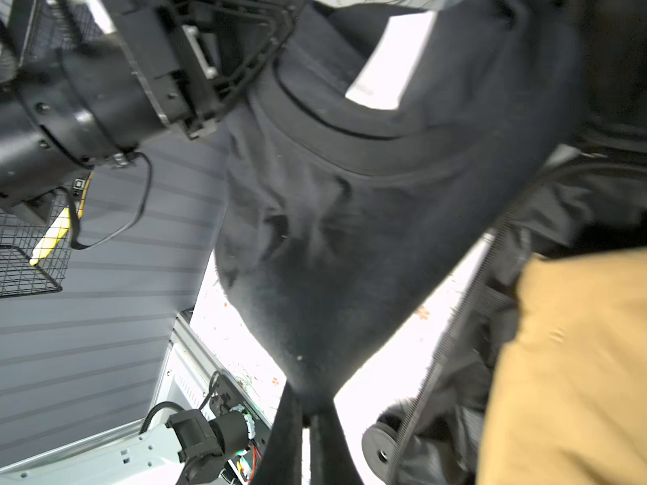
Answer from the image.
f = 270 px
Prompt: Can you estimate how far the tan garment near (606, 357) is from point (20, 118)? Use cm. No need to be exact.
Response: They're about 38 cm apart.

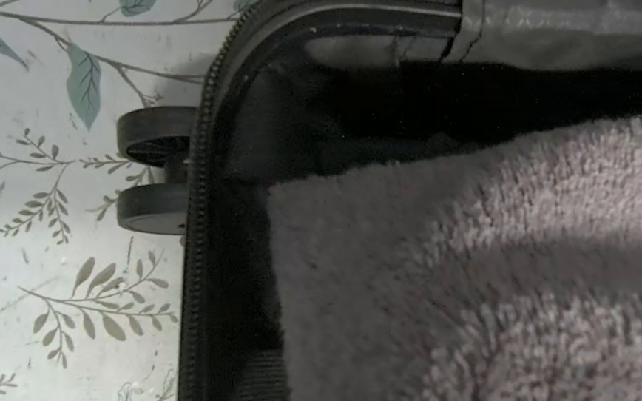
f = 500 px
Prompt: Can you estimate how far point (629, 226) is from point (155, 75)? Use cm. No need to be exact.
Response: They're about 23 cm apart.

